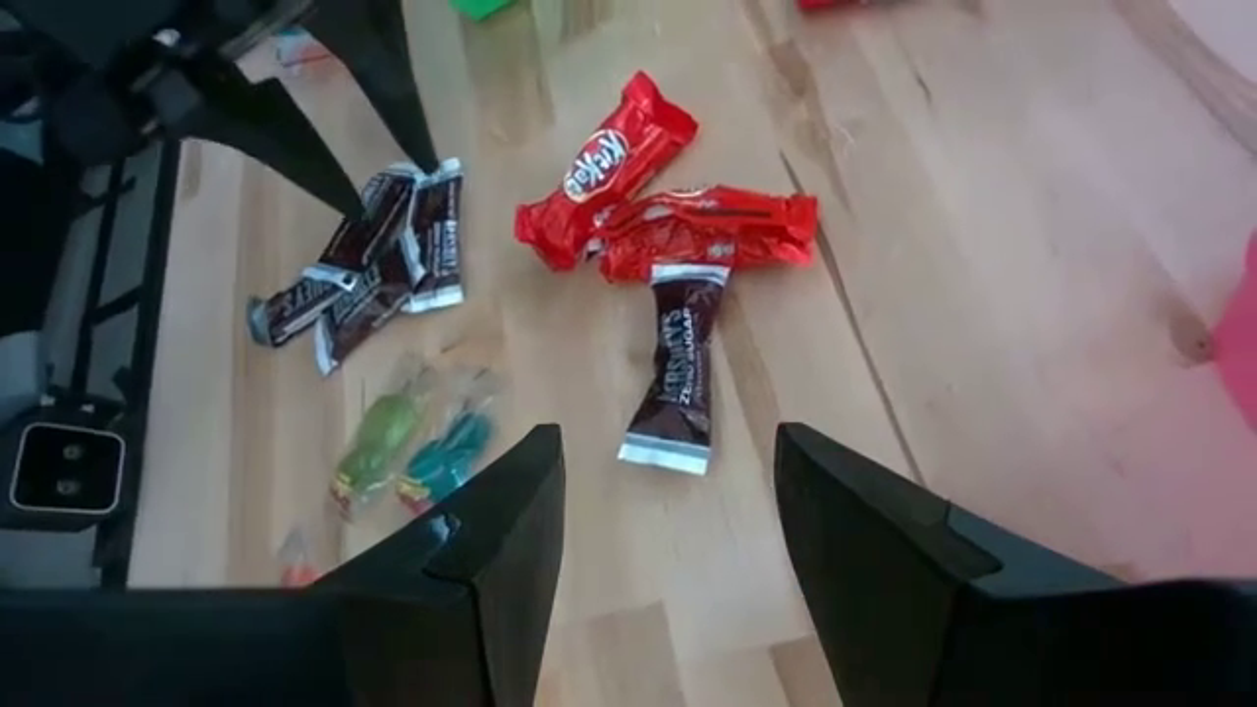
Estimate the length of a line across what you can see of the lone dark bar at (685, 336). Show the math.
Real span ~ 7.3 cm
Opposite edges: (662, 466), (699, 265)
Span in the image = sqrt((699 - 662)**2 + (466 - 265)**2) = 204 px
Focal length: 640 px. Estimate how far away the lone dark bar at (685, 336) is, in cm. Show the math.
Depth = focal length * real span / span in the image = 640 * 7.3 / 204 = 22.9 cm
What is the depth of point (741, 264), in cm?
23.5
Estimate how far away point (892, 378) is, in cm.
20.5
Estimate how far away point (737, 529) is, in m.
0.21
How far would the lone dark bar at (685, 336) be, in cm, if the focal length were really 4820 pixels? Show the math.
Depth = focal length * real span / span in the image = 4820 * 7.3 / 204 = 172.5 cm
